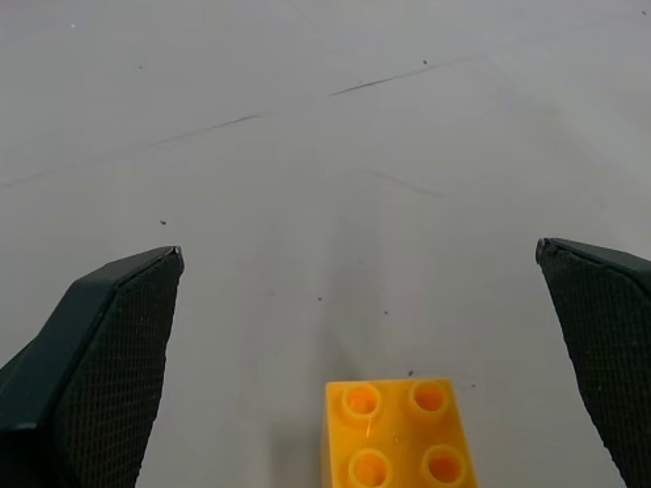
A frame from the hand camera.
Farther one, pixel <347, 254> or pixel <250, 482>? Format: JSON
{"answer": "pixel <347, 254>"}
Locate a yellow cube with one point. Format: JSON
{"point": [404, 458]}
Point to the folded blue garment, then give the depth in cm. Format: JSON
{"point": null, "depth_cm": null}
